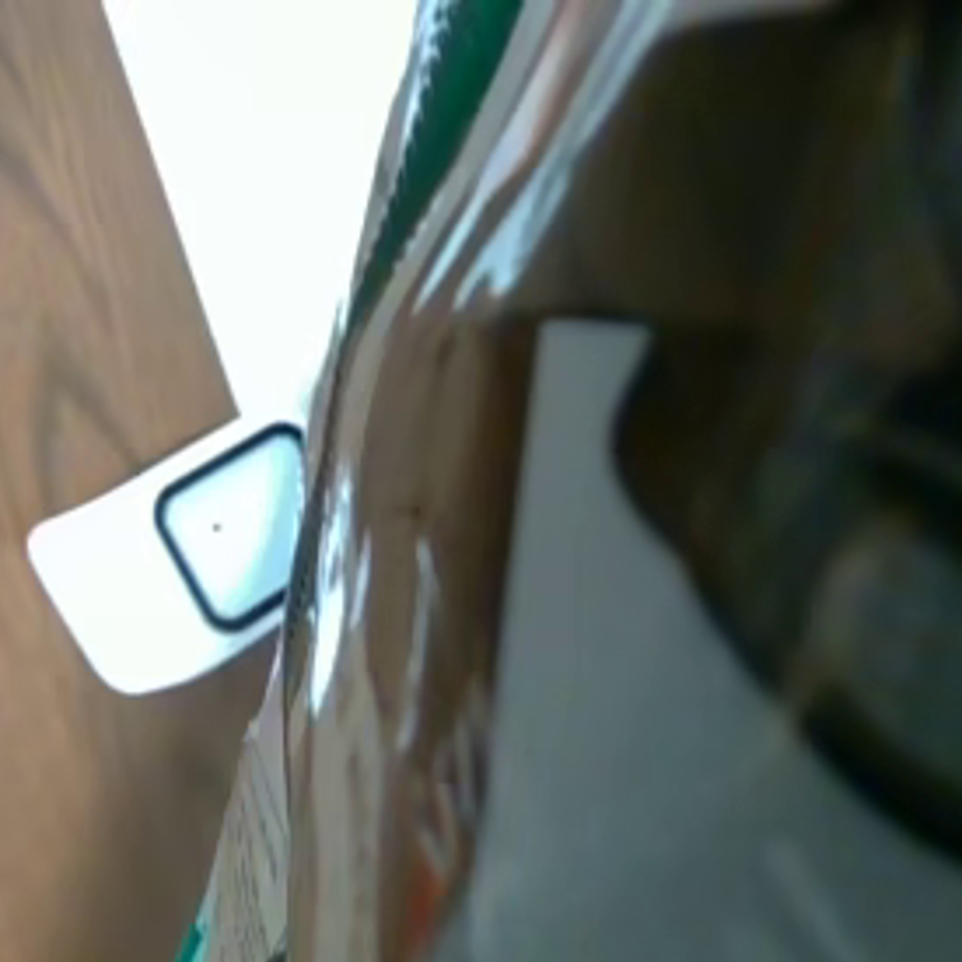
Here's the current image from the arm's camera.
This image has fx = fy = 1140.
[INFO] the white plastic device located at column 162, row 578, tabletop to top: 8 centimetres
